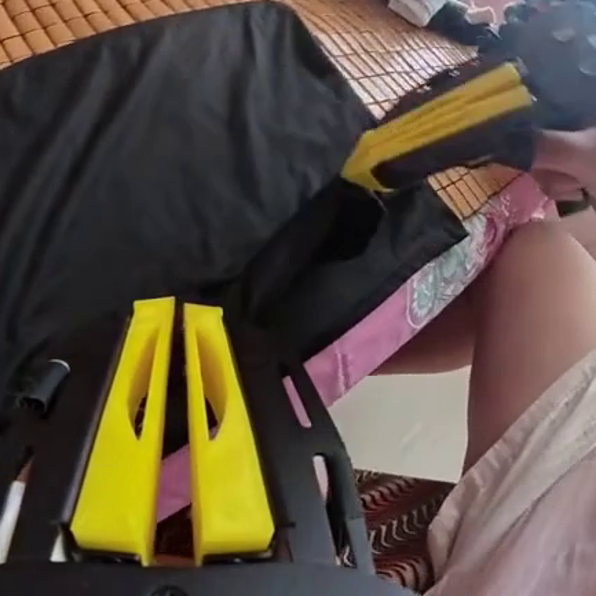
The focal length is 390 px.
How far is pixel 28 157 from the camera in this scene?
25.0 centimetres

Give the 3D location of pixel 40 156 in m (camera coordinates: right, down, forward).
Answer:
(-0.203, -0.120, 0.255)

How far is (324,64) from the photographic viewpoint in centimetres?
42.3

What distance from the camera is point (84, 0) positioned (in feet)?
1.155

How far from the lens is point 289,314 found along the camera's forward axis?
0.316m

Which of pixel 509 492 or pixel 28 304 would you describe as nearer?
pixel 28 304

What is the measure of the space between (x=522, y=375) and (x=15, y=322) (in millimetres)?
493

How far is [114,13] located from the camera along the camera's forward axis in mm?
364

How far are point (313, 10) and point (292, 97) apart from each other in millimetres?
266

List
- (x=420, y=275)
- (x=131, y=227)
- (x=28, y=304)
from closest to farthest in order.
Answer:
(x=28, y=304), (x=131, y=227), (x=420, y=275)

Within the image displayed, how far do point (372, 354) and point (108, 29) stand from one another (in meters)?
0.466

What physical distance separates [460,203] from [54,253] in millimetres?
464

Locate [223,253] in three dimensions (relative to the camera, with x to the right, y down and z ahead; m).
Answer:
(-0.058, -0.035, 0.304)

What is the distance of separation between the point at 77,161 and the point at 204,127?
0.400ft

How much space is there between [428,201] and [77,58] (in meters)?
0.406

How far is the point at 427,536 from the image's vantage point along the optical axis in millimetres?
360

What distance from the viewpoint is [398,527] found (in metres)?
0.395

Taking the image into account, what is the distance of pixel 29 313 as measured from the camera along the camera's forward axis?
21.9 cm

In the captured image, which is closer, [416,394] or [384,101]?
[384,101]

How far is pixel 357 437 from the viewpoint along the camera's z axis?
1.288 metres

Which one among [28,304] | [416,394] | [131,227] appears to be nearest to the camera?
[28,304]

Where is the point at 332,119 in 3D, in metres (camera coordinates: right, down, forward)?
(0.046, -0.196, 0.411)

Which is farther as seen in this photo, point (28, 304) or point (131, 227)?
point (131, 227)
